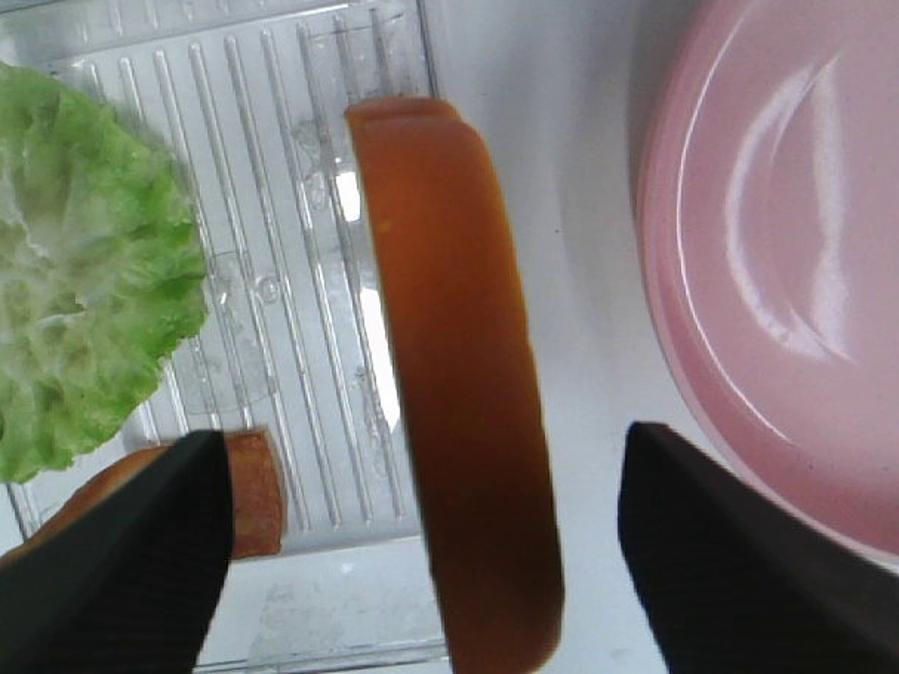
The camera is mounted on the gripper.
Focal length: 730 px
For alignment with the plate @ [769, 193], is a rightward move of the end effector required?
yes
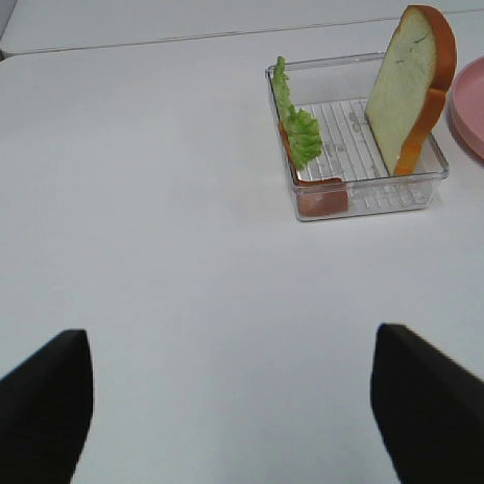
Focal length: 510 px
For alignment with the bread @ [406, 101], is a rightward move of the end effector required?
yes
